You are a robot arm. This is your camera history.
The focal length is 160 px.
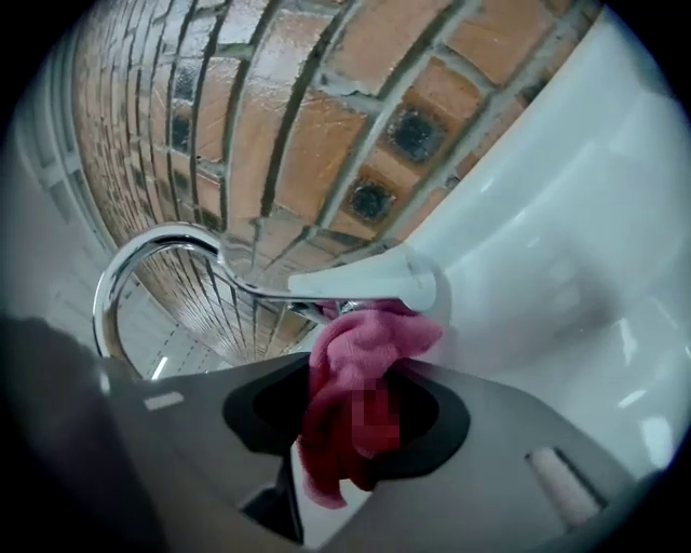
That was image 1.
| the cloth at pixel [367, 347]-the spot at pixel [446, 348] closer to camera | the cloth at pixel [367, 347] |
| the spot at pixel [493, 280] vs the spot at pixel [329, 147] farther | the spot at pixel [329, 147] |
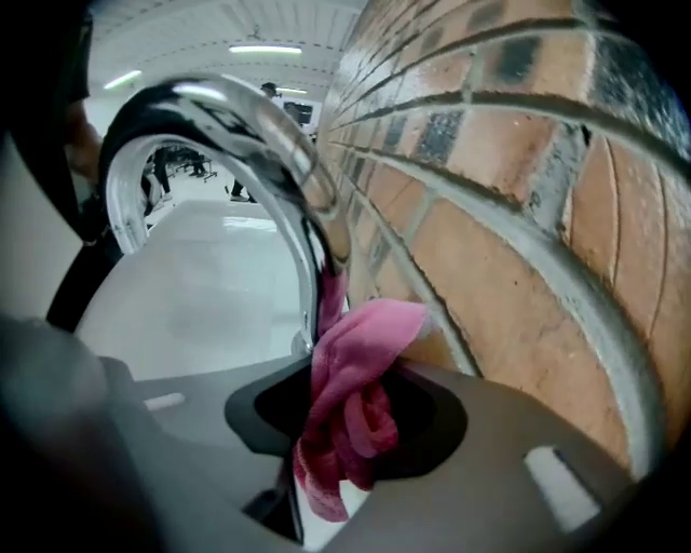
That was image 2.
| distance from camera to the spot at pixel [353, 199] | 0.272 metres |
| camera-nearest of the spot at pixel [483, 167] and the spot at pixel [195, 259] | the spot at pixel [483, 167] |
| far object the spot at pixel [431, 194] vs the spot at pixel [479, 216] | the spot at pixel [431, 194] |
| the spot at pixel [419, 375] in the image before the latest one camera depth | 0.064 metres |
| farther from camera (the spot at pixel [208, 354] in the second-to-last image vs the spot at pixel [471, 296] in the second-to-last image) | the spot at pixel [208, 354] in the second-to-last image |
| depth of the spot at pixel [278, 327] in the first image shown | 0.409 metres |
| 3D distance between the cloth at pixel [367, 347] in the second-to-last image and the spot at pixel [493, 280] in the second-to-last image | 0.091 metres |
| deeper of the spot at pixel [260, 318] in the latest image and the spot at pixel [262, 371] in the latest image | the spot at pixel [260, 318] in the latest image |
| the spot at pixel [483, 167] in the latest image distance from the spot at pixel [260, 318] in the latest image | 0.336 metres |
